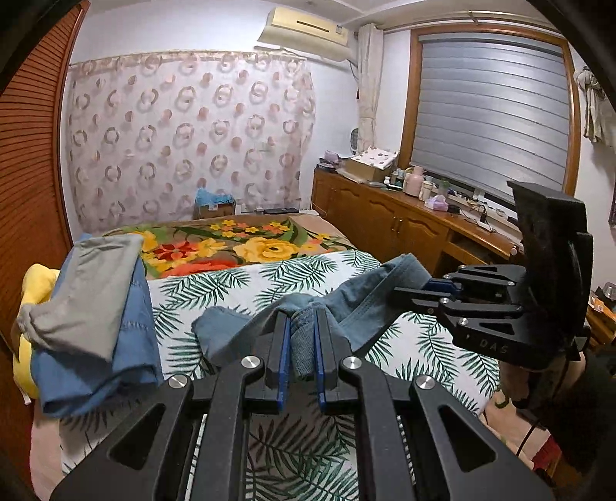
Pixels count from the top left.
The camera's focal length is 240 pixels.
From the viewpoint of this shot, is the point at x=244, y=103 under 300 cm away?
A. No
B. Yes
B
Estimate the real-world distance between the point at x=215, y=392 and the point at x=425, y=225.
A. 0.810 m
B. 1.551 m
B
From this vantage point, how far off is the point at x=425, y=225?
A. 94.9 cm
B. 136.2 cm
B
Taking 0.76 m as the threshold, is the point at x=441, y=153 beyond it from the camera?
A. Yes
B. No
A
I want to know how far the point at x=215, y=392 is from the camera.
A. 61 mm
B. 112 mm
A
